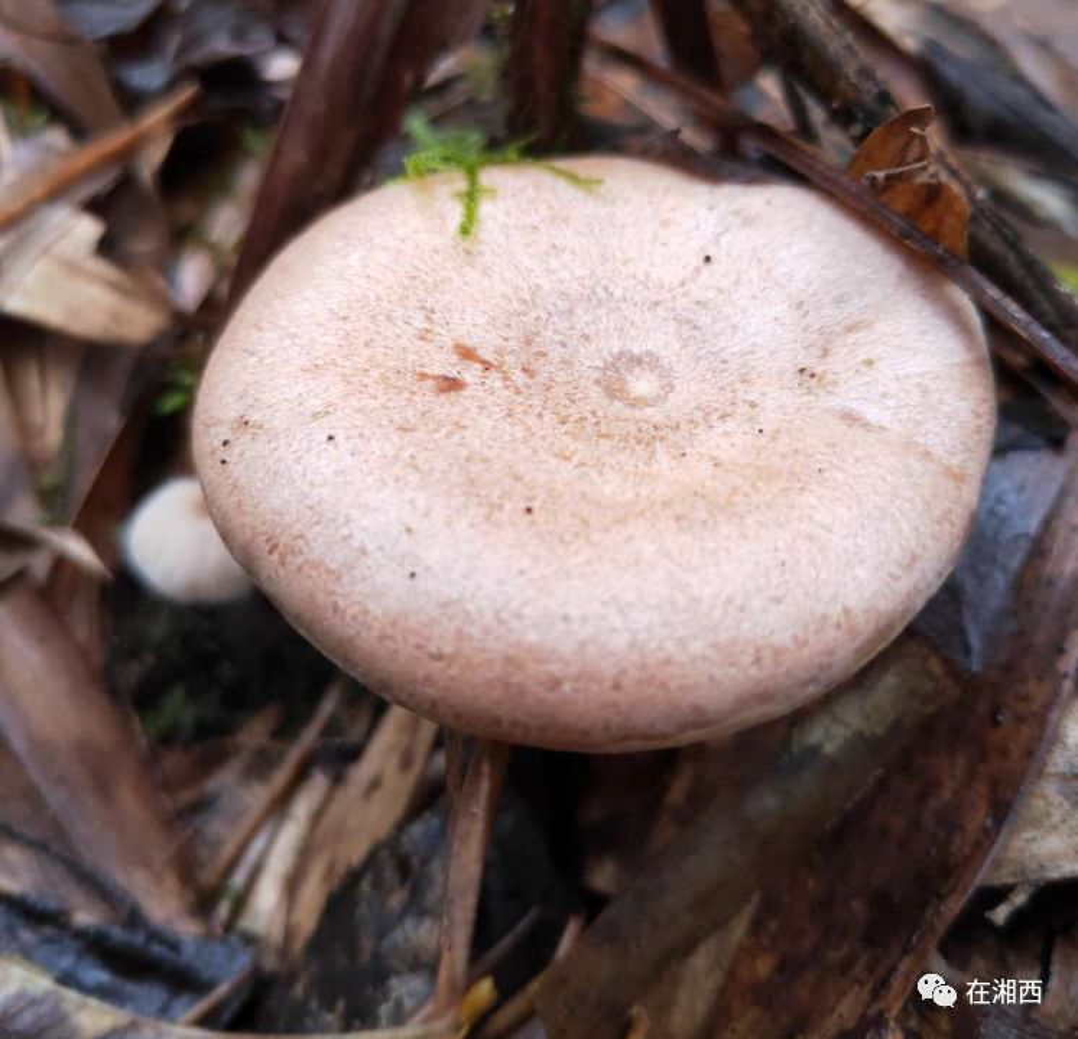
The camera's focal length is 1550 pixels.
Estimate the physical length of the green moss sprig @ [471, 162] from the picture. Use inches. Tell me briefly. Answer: The object referred to as the green moss sprig @ [471, 162] is roughly 0.8 inches long.
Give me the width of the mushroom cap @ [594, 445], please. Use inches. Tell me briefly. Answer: To grasp the mushroom cap @ [594, 445], the gripper must open about 2.7 inches.
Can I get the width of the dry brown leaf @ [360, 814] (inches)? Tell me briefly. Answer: The width across the dry brown leaf @ [360, 814] works out to 0.3 inches.
